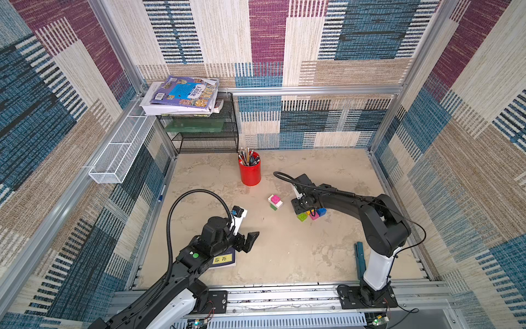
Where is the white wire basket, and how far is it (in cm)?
(114, 164), 72.0 cm
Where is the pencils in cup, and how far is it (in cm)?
(246, 157), 102.2 cm
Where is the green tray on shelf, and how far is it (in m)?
(173, 125), 1.026 m
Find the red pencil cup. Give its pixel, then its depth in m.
(250, 176), 1.039 m
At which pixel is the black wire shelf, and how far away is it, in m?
(218, 115), 0.857 m
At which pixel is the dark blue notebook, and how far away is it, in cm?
(227, 258), 83.1 cm
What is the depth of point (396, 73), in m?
0.923
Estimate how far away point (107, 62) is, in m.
0.765
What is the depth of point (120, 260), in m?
0.810
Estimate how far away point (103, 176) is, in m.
0.684
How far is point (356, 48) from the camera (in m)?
0.836
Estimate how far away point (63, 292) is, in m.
0.579
